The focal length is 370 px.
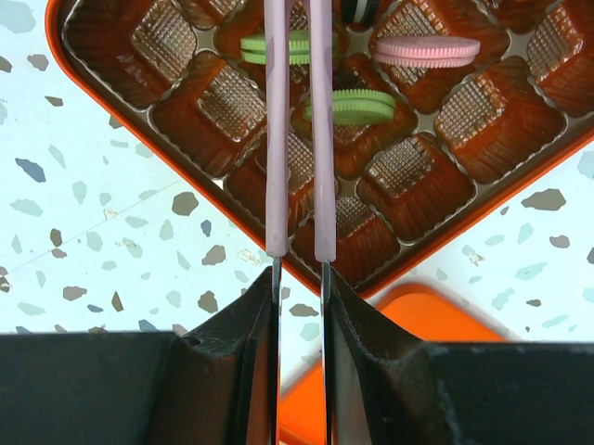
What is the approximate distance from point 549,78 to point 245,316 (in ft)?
0.629

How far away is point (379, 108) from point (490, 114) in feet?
0.245

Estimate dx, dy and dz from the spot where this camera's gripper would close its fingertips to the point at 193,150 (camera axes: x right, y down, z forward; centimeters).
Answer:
(-5.0, -5.4, 2.0)

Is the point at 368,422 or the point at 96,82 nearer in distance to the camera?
the point at 368,422

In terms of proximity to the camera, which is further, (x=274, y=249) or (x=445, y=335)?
(x=445, y=335)

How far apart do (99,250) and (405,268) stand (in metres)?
0.204

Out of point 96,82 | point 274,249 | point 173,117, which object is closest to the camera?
point 274,249

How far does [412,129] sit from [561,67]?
94 mm

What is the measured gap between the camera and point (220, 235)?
0.787 ft

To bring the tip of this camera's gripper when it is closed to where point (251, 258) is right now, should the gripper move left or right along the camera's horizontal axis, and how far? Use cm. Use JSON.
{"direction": "left", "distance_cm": 3.4}

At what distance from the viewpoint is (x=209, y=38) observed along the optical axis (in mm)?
142

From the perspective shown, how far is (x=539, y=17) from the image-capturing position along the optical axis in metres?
0.139

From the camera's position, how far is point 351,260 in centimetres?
20.8

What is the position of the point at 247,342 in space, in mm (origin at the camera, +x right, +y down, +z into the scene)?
(-11, 23, 73)

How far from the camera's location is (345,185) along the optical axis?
6.59 inches

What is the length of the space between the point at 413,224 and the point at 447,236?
21 mm

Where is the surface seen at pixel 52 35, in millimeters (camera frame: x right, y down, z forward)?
(-96, -73, 138)

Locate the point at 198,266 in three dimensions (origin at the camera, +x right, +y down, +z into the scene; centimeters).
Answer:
(-7.3, 2.6, 25.1)

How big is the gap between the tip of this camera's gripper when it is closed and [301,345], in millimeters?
147

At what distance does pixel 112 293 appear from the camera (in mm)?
266

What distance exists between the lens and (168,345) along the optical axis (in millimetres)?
38

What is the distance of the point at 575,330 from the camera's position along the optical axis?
0.258m

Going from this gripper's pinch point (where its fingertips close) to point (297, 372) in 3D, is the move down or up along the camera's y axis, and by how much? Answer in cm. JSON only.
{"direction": "down", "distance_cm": 9.7}

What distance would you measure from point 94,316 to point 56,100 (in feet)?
0.521

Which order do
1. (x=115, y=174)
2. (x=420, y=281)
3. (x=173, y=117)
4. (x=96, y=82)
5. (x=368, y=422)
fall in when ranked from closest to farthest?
(x=368, y=422) → (x=96, y=82) → (x=173, y=117) → (x=115, y=174) → (x=420, y=281)

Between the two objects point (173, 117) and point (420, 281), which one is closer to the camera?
point (173, 117)

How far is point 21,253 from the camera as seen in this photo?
0.836 ft
